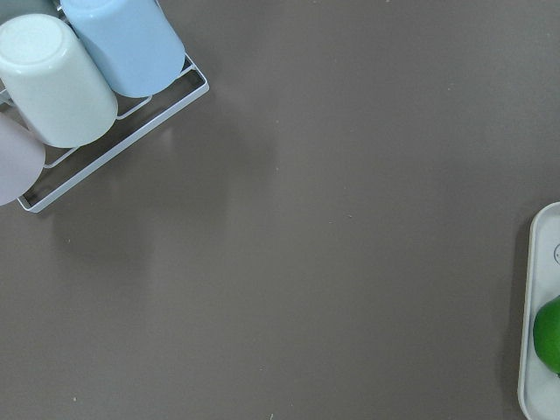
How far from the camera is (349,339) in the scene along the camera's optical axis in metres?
0.390

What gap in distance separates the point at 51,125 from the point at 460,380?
0.419m

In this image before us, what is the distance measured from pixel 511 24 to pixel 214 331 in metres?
0.457

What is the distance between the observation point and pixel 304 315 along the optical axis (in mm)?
394

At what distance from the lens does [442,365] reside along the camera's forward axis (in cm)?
38.5

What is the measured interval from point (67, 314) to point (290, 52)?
35.3cm

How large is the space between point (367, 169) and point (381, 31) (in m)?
0.159

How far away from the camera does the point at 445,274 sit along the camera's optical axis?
1.313 feet

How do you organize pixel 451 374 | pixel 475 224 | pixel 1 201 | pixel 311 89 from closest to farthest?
1. pixel 1 201
2. pixel 451 374
3. pixel 475 224
4. pixel 311 89

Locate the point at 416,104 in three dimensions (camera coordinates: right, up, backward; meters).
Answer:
(0.145, 0.115, -0.432)

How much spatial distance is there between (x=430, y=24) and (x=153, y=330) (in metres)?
0.435

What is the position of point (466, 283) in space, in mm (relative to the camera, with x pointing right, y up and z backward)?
(182, -69, -398)

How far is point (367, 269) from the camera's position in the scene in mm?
401

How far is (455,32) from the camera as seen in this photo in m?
0.447

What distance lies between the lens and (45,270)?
1.322 feet

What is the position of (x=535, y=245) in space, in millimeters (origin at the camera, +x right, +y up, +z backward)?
(252, -33, -401)

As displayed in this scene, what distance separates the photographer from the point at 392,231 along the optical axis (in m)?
0.408

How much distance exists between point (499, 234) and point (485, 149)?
89 millimetres

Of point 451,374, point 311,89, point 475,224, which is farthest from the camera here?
point 311,89

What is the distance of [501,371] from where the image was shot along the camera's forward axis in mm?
383

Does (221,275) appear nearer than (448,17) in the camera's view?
Yes

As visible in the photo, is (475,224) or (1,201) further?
(475,224)

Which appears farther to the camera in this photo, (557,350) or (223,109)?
(223,109)
